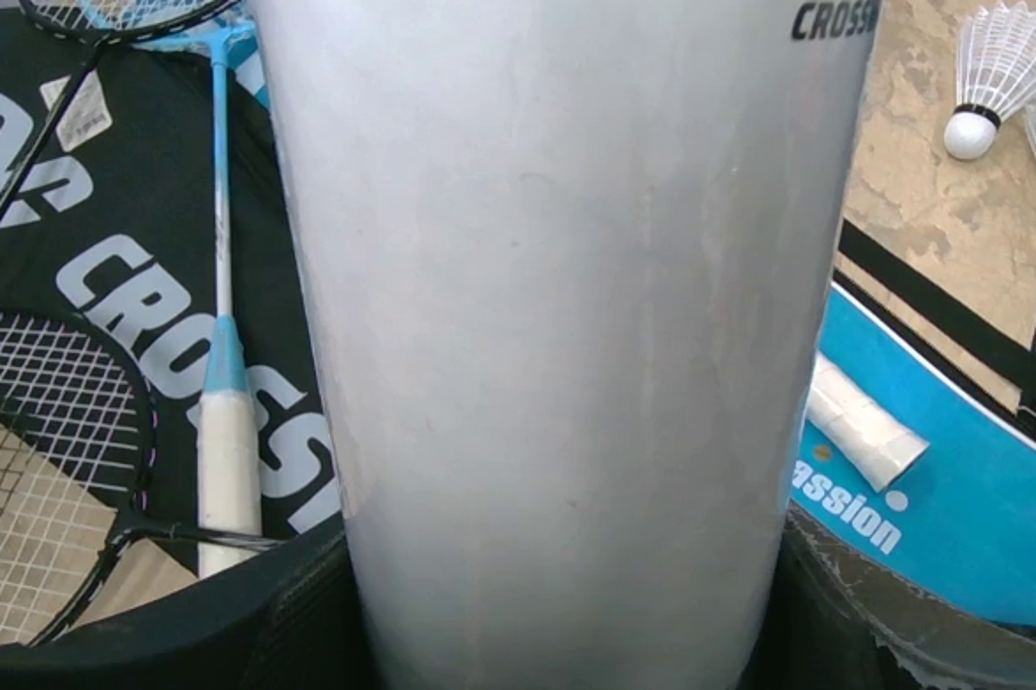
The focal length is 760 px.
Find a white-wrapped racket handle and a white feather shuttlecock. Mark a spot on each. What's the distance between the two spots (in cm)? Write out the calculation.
White-wrapped racket handle: pixel (878, 443), depth ~ 33.5 cm
White feather shuttlecock: pixel (1013, 41), depth ~ 40.9 cm
Gap in the image plane ~ 23.3 cm
Depth gap = 40.9 - 33.5 = 7.4 cm
Total distance = sqrt(gap in the image plane**2 + depth gap**2) = sqrt(23.3**2 + 7.4**2) = 24.4 cm
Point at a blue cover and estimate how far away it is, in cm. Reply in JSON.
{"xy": [992, 526], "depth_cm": 32.8}
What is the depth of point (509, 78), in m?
0.055
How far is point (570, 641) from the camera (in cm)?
8.5
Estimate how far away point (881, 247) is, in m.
0.412
